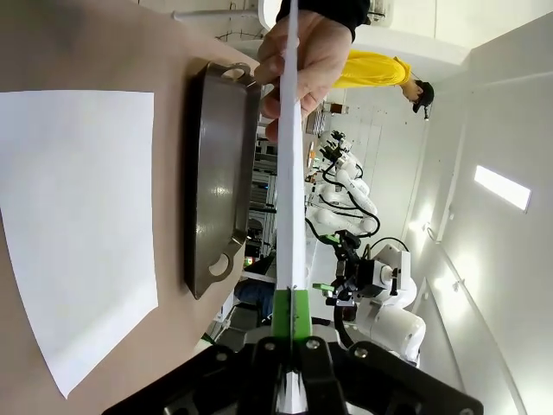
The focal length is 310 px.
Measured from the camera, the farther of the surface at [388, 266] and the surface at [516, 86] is the surface at [516, 86].
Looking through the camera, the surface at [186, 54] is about 37.9 centimeters away.
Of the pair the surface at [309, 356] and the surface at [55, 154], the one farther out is the surface at [55, 154].
